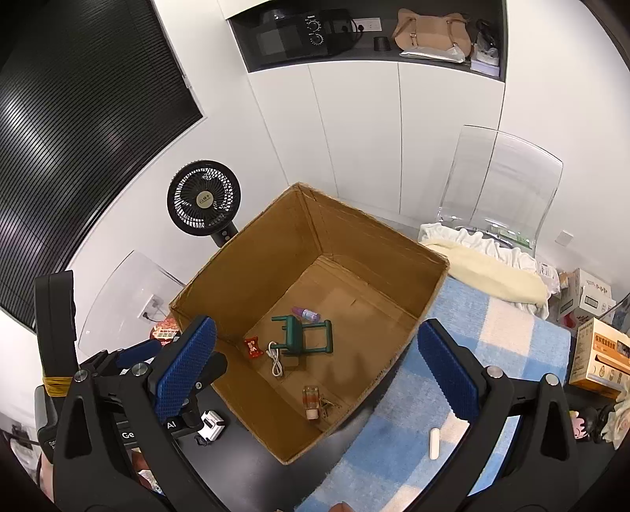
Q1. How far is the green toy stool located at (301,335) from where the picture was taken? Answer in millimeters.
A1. Approximately 433 mm.

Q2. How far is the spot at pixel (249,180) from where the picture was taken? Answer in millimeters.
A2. Approximately 1454 mm.

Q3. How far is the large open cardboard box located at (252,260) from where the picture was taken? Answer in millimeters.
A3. Approximately 399 mm.

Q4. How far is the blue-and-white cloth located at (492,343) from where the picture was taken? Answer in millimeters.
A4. Approximately 350 mm.

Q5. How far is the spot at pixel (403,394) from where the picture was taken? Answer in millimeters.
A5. Approximately 350 mm.

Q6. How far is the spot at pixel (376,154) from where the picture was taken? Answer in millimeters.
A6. Approximately 1137 mm.

